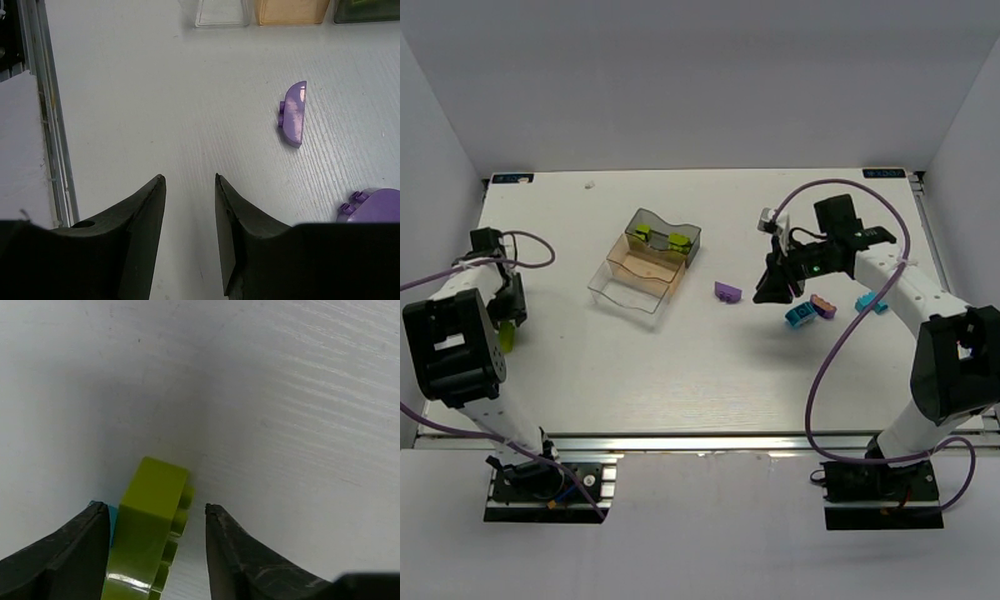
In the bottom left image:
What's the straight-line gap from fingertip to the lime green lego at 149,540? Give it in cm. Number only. 1.3
